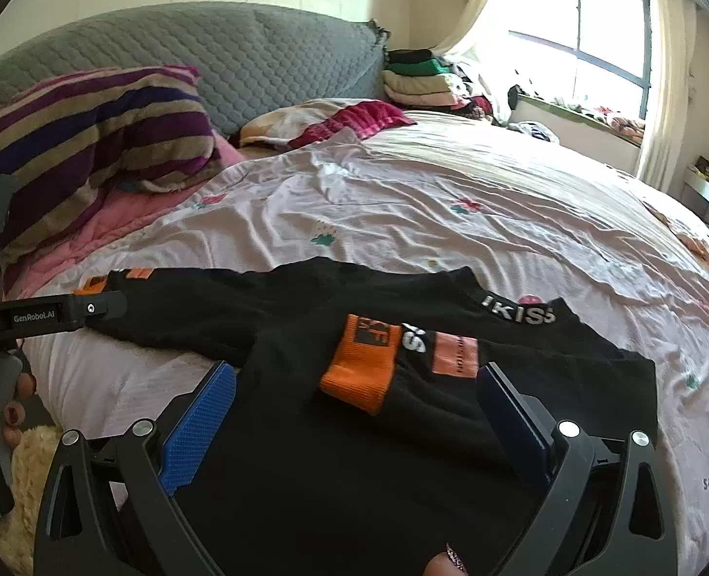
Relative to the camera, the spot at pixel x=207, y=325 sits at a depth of 259 mm.
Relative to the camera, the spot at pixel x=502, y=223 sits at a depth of 463 mm.
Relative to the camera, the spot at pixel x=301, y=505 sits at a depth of 147 mm.
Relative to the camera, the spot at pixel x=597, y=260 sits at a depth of 388 mm.
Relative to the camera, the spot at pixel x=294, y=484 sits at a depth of 158 mm.
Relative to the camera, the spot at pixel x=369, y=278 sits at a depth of 330 mm.
